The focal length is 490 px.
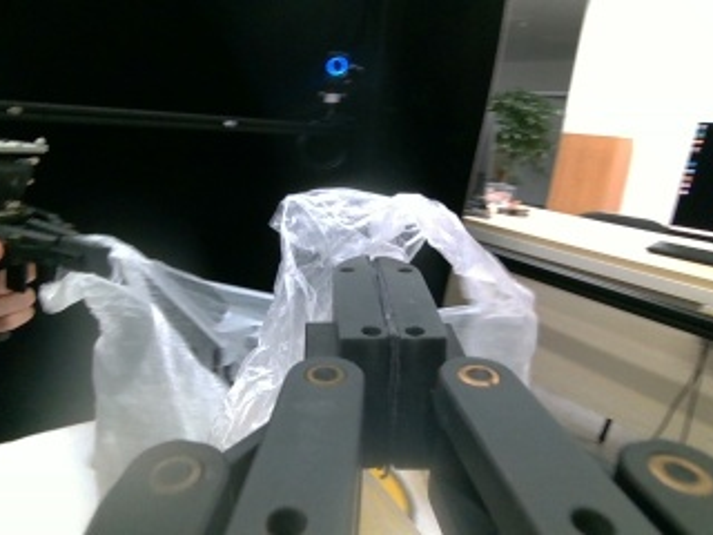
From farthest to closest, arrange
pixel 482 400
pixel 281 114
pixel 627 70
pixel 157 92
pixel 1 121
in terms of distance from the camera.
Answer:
pixel 627 70 > pixel 281 114 > pixel 157 92 > pixel 1 121 > pixel 482 400

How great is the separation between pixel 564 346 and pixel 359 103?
1.067 m

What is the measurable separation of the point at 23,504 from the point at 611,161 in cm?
403.7

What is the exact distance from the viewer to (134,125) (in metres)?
1.285

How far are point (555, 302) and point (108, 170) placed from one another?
143.4 centimetres

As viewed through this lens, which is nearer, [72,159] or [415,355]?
[415,355]

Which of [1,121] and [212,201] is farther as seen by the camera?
[212,201]

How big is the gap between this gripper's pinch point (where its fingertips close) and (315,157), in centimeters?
163.0

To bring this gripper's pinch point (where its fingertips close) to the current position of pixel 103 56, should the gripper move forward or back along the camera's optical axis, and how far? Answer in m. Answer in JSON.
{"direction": "forward", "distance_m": 1.091}

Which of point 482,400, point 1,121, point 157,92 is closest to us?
point 482,400

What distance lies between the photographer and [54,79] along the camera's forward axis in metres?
1.147

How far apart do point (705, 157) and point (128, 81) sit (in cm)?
184.8

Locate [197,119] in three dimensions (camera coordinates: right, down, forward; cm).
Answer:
(-46.8, -43.5, 139.3)

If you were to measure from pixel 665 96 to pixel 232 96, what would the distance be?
3.093m

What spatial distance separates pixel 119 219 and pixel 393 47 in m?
0.996

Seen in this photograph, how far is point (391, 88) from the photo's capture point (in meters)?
1.595

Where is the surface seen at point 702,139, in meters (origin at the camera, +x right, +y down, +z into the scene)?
(1.172, -0.435, 1.701)

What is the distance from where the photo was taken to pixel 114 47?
1214mm

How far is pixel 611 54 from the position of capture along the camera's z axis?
347.7 cm

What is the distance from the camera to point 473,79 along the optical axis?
1418 mm

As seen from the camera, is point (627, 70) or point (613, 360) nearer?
point (613, 360)

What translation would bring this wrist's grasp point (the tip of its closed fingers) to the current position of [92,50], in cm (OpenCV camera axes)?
(-67.2, -55.8, 107.1)

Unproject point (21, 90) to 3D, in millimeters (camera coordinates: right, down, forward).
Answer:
(-805, -426, 1109)

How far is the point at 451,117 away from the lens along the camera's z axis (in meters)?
1.478

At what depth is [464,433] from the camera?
62 millimetres

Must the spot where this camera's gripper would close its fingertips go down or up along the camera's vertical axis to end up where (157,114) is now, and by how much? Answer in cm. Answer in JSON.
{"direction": "up", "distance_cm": 43.2}

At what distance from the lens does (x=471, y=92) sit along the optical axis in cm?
142.8
